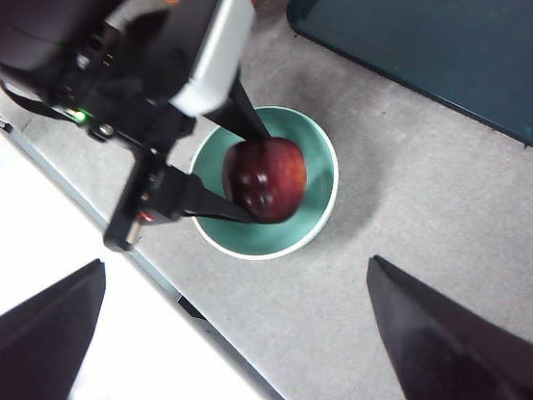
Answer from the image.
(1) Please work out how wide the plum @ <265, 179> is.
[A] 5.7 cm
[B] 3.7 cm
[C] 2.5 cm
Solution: A
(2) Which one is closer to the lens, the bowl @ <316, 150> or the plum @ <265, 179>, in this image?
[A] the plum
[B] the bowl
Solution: A
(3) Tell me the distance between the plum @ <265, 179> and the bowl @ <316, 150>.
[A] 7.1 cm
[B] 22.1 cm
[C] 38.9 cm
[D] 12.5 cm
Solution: A
